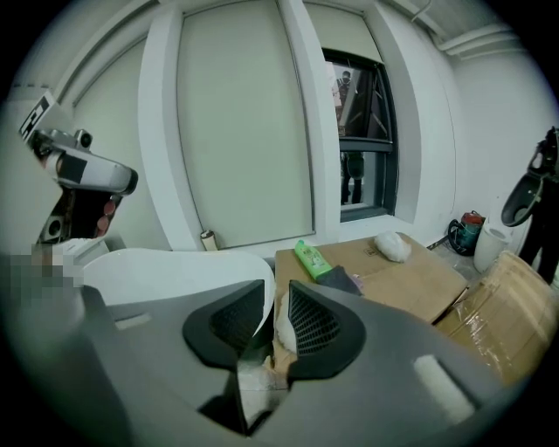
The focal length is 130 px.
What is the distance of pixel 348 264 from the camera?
0.49 metres

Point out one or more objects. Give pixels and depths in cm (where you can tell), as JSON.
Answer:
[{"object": "tub", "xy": [175, 262], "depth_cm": 72.1}, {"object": "white fluff", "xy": [282, 327]}]

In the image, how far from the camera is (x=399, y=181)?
3.016 feet

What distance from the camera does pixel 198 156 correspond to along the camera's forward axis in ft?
2.31

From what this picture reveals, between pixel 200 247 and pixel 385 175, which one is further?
pixel 385 175

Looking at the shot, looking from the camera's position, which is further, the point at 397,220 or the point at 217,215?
the point at 397,220

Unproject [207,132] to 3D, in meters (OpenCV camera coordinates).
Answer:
(-0.441, -0.542, 0.658)

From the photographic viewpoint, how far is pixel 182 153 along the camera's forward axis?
0.68m

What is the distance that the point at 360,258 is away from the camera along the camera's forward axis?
510 mm

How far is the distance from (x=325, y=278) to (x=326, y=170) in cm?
51.3

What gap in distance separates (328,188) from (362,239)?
328mm

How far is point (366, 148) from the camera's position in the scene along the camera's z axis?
883mm

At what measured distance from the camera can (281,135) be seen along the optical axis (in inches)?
28.09

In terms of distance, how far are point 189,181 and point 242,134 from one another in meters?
0.45

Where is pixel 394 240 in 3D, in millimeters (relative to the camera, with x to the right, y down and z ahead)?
(491, 84, 458)

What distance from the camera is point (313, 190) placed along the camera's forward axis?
2.742 feet

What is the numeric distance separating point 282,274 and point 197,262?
568 mm

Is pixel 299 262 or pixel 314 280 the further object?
pixel 299 262
